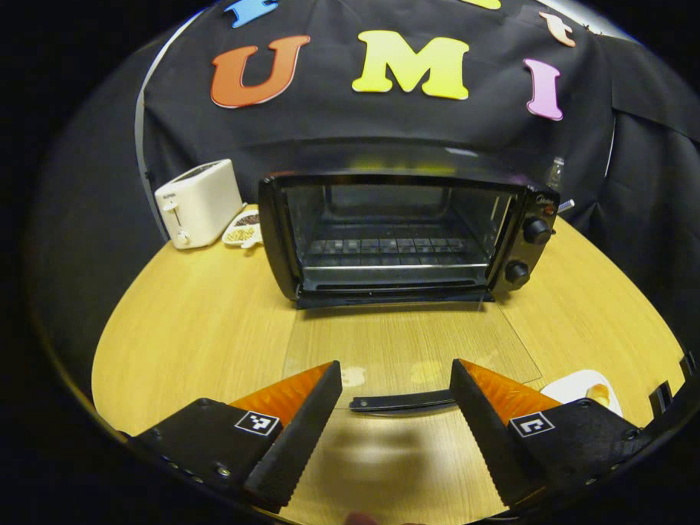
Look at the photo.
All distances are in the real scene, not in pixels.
Please estimate how far the point at (321, 163) lies from the point at (429, 100). A rough figure will do.
53 centimeters.
Checking: how far is the point at (418, 277) from the point at (348, 280)? A rough figure will do.
8 centimeters.
Roughly how much farther back than the point at (321, 163) is the point at (564, 129)? A rough figure will do.
22 centimeters.
Tell me the distance from the camera to the point at (348, 280). A rough figure will do.
29 centimeters.
